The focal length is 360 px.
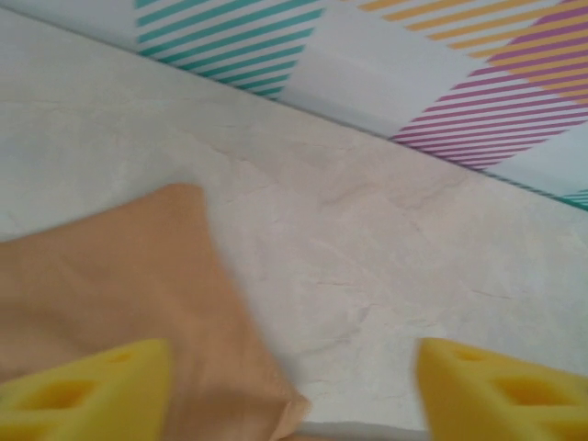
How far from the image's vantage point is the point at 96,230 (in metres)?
0.177

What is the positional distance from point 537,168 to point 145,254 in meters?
0.283

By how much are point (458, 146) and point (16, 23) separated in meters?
0.279

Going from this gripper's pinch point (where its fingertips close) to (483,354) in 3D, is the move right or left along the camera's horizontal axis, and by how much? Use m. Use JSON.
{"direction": "right", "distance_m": 0.042}

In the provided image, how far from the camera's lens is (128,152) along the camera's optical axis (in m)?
0.190

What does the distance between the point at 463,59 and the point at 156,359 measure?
19.5 cm

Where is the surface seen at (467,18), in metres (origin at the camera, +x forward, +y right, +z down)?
(0.162, 0.081, -0.092)

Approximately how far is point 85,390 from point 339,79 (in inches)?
7.71

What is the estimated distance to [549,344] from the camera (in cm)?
25.3

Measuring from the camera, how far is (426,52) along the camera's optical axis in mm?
184

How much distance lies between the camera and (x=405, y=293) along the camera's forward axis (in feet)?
0.738

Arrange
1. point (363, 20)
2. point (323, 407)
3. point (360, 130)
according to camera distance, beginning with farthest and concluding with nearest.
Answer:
point (360, 130)
point (323, 407)
point (363, 20)

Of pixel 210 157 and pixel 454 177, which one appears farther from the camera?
pixel 454 177

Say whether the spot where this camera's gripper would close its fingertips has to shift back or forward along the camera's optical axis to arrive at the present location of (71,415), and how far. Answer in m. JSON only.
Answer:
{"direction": "back", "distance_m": 0.035}

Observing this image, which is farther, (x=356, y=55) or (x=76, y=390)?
(x=356, y=55)

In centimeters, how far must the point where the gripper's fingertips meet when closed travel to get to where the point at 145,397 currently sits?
3.6

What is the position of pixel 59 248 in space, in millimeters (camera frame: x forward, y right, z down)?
(170, -109, 13)

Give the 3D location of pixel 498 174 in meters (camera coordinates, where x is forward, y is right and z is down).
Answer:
(0.285, 0.167, -0.038)

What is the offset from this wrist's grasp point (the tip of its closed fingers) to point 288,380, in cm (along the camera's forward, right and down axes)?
(9.7, -0.1, 4.9)

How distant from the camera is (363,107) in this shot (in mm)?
232

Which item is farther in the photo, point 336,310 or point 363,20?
point 336,310

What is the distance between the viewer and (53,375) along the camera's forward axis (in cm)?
7.1

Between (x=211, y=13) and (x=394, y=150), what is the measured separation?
14.3 cm

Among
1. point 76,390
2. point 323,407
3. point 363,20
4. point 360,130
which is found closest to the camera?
point 76,390

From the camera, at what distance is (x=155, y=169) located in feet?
0.633

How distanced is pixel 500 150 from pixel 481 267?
0.085 metres

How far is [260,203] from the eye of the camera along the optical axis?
0.208m
